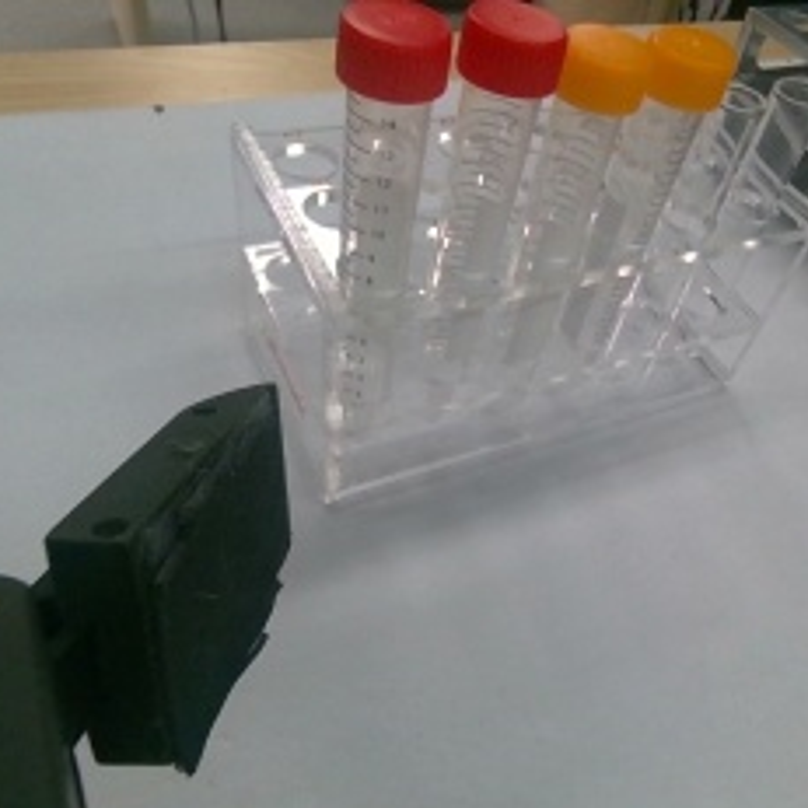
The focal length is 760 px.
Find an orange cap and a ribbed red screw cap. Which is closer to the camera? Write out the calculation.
Orange cap: pixel (697, 61), depth ~ 16.5 cm
Ribbed red screw cap: pixel (393, 54), depth ~ 13.2 cm
Compare the depths: 13.2 < 16.5
Closer to the camera: ribbed red screw cap
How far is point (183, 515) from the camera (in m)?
0.07
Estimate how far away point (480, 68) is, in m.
0.14
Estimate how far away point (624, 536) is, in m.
0.23
